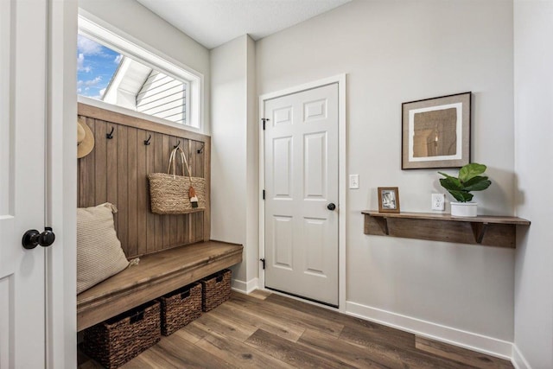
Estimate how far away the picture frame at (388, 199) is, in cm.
188.8
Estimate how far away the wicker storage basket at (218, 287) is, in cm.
224.0
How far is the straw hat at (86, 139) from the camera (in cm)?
169.2
